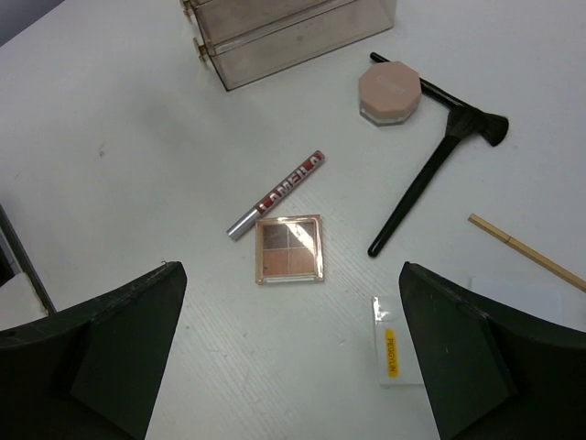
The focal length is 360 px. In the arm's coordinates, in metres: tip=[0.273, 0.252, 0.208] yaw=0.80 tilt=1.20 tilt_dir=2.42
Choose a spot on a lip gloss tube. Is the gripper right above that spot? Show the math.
Lip gloss tube: at (316, 159)
Where the gripper would land: (324, 313)
Offset right in the picture: about -0.002 m
Offset up in the picture: about 0.158 m
Picture right, in the arm's axes = (cos(yaw), sin(yaw)) = (cos(0.80), sin(0.80)) = (0.697, 0.717)
Picture up, in the arm's axes = (-sin(yaw), cos(yaw)) = (-0.717, 0.697)
Move = offset right * picture right + offset up * picture up = -0.002 * (0.697, 0.717) + 0.158 * (-0.717, 0.697) = (-0.115, 0.109) m
Goal = tip + move = (0.273, 0.252) + (-0.115, 0.109) = (0.158, 0.361) m
Distance to move = sqrt((-0.115)^2 + 0.109^2) = 0.158 m
Lined up (within 0.02 m)? 0.158 >= 0.02, so no
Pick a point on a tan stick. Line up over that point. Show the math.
Tan stick: at (566, 275)
Where the gripper would land: (324, 313)
Offset right in the picture: about 0.218 m
Offset up in the picture: about 0.028 m
Picture right, in the arm's axes = (cos(yaw), sin(yaw)) = (cos(0.80), sin(0.80)) = (0.697, 0.717)
Picture up, in the arm's axes = (-sin(yaw), cos(yaw)) = (-0.717, 0.697)
Move = offset right * picture right + offset up * picture up = 0.218 * (0.697, 0.717) + 0.028 * (-0.717, 0.697) = (0.132, 0.176) m
Goal = tip + move = (0.273, 0.252) + (0.132, 0.176) = (0.405, 0.428) m
Distance to move = sqrt(0.132^2 + 0.176^2) = 0.220 m
Already lined up (within 0.02 m)? 0.220 >= 0.02, so no
